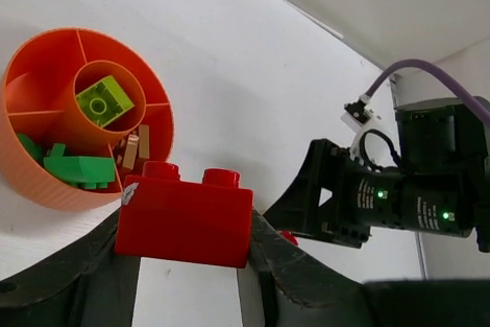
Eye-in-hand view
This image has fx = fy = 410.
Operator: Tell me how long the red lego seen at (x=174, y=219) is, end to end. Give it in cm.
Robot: 3.3 centimeters
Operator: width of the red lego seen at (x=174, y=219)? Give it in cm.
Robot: 2.0 centimeters
